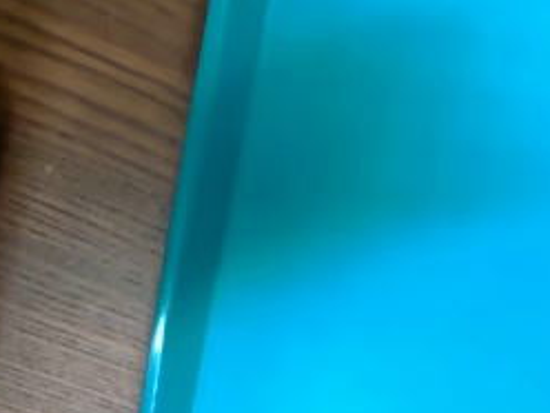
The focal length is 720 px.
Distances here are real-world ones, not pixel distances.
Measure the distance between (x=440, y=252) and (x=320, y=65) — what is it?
0.074m

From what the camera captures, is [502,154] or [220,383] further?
[220,383]

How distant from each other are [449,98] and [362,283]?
0.224ft

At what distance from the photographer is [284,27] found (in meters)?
0.217

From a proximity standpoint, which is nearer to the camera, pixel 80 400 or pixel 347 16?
pixel 347 16

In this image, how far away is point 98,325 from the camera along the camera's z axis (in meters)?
0.257

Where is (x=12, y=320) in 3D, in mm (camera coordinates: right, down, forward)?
(-88, 39, 259)

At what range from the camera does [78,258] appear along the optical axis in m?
0.249

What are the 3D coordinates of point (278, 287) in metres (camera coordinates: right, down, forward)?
(0.002, 0.027, 0.246)

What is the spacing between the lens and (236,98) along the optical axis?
22.0cm

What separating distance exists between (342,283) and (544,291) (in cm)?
7.0

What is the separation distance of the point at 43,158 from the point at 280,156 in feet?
0.245

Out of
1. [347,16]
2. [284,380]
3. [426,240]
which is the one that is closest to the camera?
[347,16]

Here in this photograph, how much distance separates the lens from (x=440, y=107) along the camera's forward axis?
0.221 metres

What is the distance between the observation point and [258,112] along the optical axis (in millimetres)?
226

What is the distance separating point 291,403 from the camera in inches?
10.29

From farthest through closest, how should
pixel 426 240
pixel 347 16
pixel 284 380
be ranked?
pixel 284 380, pixel 426 240, pixel 347 16

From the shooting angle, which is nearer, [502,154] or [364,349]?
[502,154]

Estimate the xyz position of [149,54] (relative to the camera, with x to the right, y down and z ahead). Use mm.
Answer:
(-37, -46, 224)

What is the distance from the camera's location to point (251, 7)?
21.0 cm

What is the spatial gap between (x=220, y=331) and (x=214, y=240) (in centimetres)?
3.5

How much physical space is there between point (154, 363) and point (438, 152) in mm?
116

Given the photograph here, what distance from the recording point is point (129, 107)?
23.0 cm
